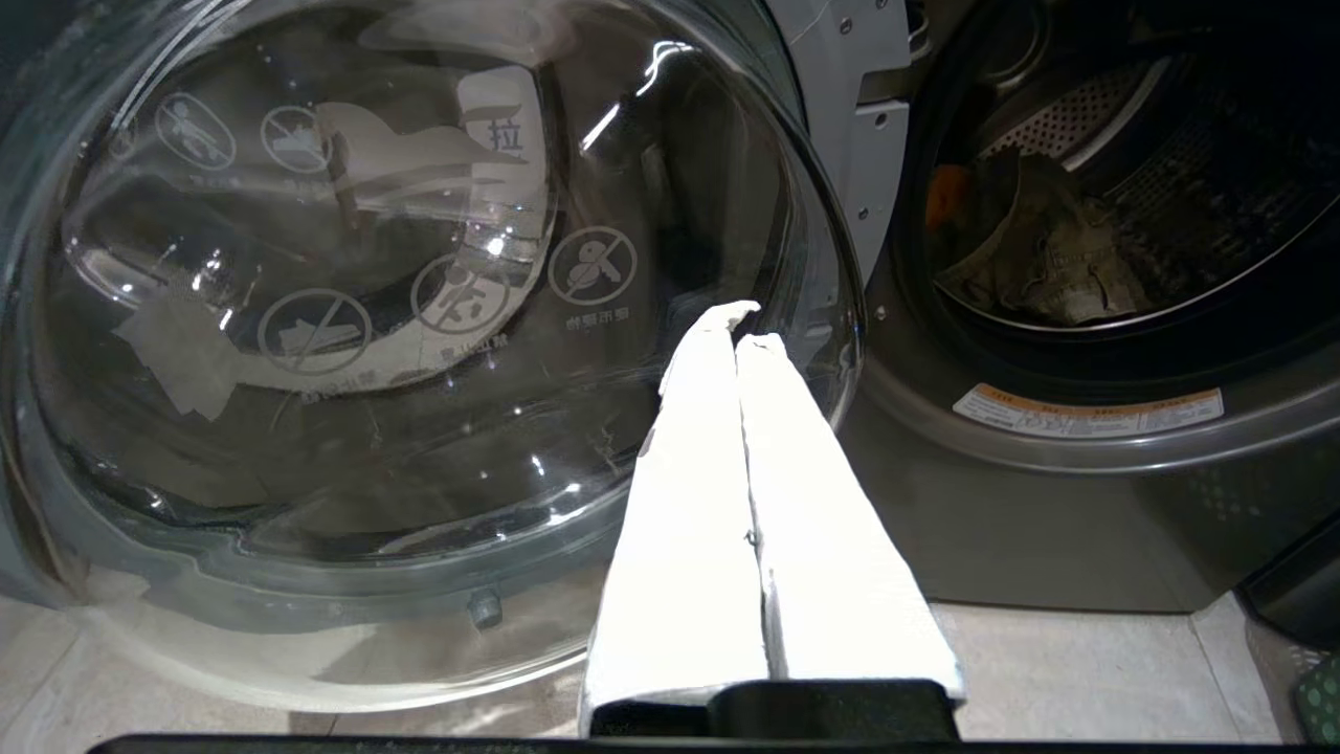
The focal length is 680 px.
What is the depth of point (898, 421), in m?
0.635
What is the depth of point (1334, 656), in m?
0.755
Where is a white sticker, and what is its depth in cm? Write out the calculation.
Position in the image: (992, 406)
Edge pixels: (954, 410), (1222, 415)
Span in the image = √((1222 - 954)² + (415 - 410)²) = 268 px
Physical span ≈ 24.5 cm
Depth = focal length × physical span / span in the image = 680 × 24.5 / 268 = 62.2 cm
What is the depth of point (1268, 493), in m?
0.666
